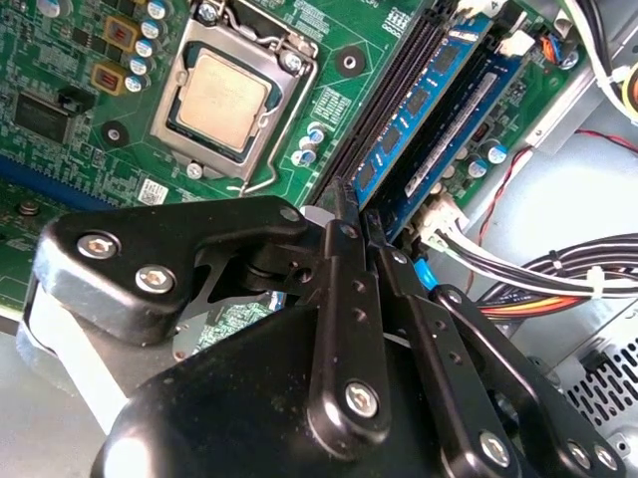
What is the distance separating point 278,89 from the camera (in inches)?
6.15

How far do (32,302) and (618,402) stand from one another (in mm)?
289

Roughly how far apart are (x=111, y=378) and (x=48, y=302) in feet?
0.074

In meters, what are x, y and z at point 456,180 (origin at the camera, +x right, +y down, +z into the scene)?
(0.062, -0.025, 0.176)

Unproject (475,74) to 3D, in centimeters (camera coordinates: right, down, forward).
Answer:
(5.8, -6.0, 14.4)

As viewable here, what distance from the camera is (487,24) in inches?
5.04

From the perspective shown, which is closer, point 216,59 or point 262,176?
point 216,59

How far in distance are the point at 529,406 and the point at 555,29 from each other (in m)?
0.134

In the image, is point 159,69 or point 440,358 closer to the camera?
point 440,358

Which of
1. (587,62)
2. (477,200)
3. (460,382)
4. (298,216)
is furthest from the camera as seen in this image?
(477,200)

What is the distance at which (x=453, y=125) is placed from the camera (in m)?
0.145

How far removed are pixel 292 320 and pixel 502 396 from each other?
62 millimetres

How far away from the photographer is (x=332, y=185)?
0.555 feet

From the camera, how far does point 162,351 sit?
0.241 feet

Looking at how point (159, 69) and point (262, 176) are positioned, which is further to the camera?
point (262, 176)

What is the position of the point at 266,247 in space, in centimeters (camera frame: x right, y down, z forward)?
(-1.4, 0.3, 10.9)

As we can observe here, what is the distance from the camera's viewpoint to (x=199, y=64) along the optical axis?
152 mm

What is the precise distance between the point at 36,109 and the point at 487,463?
198mm

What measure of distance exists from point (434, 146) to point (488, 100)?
0.083 ft

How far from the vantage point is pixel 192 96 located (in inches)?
6.20

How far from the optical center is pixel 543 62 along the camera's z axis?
15.3 centimetres

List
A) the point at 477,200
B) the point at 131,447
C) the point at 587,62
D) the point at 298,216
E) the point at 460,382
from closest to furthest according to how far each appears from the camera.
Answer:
the point at 131,447
the point at 460,382
the point at 298,216
the point at 587,62
the point at 477,200

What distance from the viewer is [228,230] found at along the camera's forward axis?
0.317ft
